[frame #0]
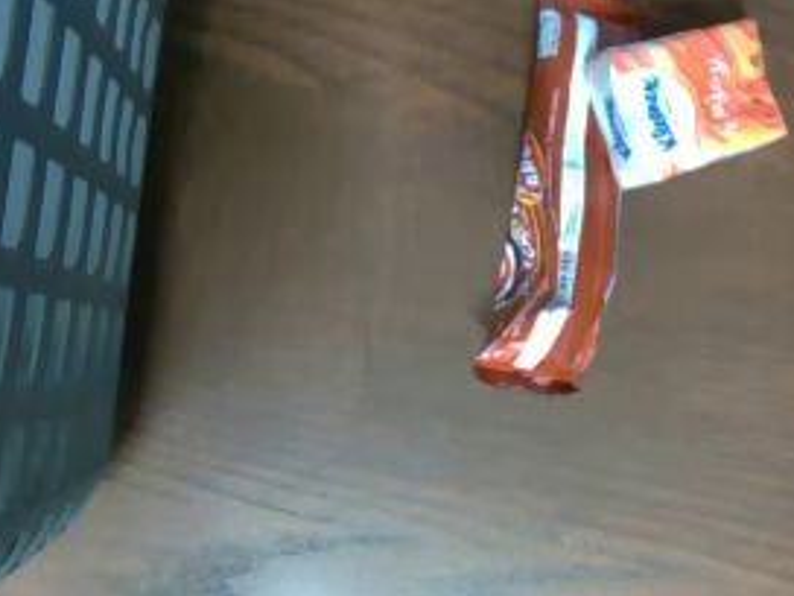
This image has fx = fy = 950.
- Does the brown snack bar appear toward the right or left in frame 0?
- right
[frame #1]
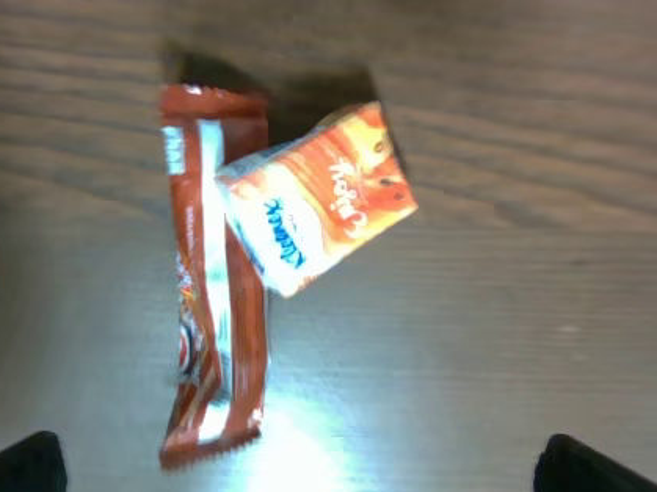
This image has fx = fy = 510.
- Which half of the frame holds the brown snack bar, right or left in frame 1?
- left
